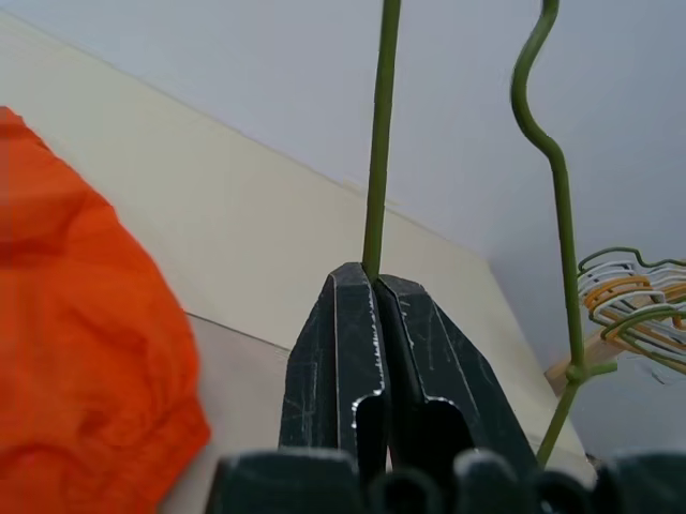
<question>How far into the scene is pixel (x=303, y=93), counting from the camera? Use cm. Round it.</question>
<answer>Pixel (x=303, y=93) sits 58 cm from the camera.</answer>
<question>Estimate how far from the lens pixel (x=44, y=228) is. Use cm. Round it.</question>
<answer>Pixel (x=44, y=228) appears at a camera distance of 26 cm.</answer>
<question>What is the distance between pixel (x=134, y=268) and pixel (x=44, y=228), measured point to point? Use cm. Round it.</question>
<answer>In the real scene, pixel (x=134, y=268) and pixel (x=44, y=228) are separated by 6 cm, point to point.</answer>
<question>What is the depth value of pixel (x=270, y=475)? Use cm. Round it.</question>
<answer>The distance between the lens and pixel (x=270, y=475) is 5 cm.</answer>
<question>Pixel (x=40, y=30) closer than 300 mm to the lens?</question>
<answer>No.</answer>
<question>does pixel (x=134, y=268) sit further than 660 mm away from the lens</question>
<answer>No.</answer>
